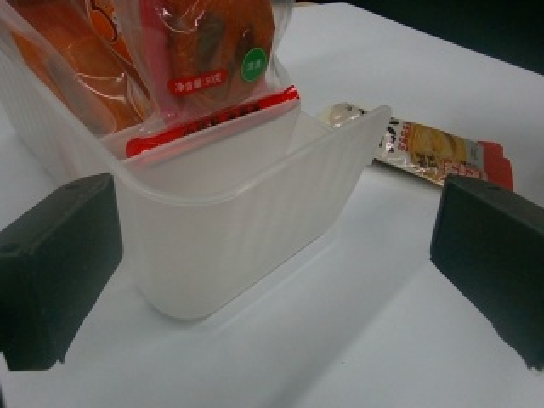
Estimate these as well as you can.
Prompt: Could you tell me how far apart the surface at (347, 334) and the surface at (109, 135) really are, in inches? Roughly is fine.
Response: 6

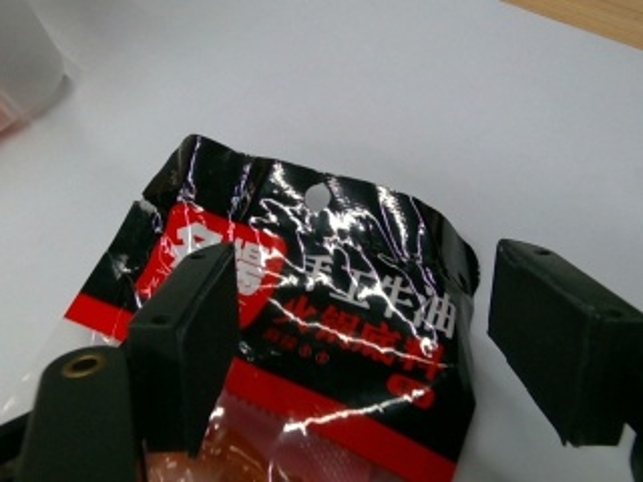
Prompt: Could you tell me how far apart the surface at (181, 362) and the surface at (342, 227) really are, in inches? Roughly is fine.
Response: 3

